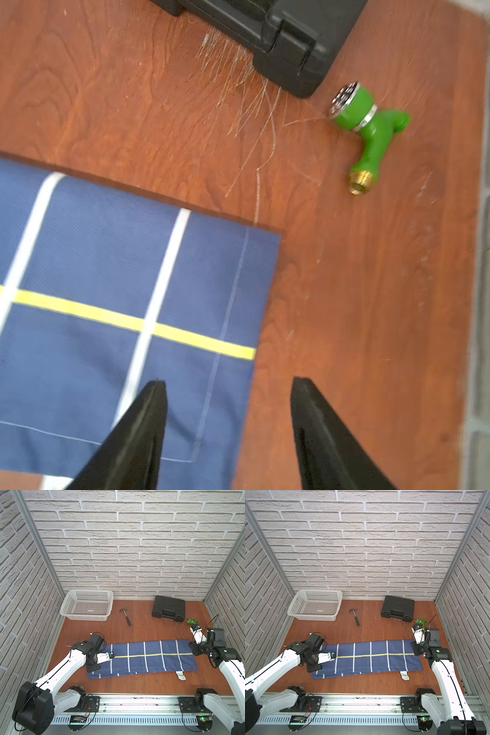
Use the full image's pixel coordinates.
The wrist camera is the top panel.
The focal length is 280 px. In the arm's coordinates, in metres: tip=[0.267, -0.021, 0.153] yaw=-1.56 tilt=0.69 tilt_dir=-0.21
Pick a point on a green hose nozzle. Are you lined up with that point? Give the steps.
Green hose nozzle: at (367, 128)
Where the gripper would land if lowered vertically: (204, 343)
Gap right in the image: about 0.163 m
Gap up in the image: about 0.201 m
Image right, in the arm's axes = (cos(yaw), sin(yaw)) = (cos(-1.56), sin(-1.56)) = (0.011, -1.000)
Image up, in the arm's axes = (-sin(yaw), cos(yaw)) = (1.000, 0.011)
Move = gap right * image right + gap up * image up = 0.163 * (0.011, -1.000) + 0.201 * (1.000, 0.011) = (0.203, -0.161) m
Goal = tip + move = (0.267, -0.021) + (0.203, -0.161) = (0.470, -0.182) m
Length of the move = sqrt(0.203^2 + (-0.161)^2) = 0.259 m
Lined up (within 0.02 m)? 0.259 >= 0.02, so no
